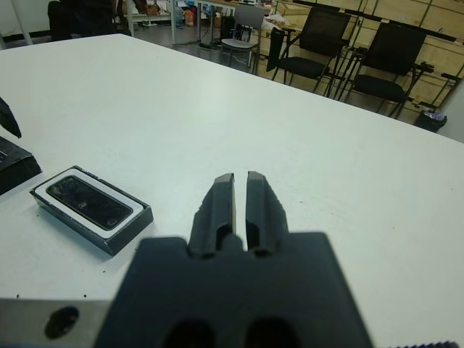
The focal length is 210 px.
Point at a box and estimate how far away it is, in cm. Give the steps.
Position in the image: (75, 195)
Endpoints: (75, 230), (107, 182)
Size in pixels = sqrt((107 - 75)^2 + (230 - 182)^2) = 58 px
Real size: about 5.3 cm
Distance = focal length * real size / size in pixels = 210 * 5.3 / 58 = 19.2 cm
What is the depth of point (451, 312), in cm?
19.4
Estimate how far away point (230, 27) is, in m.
3.449
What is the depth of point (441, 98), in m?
2.360
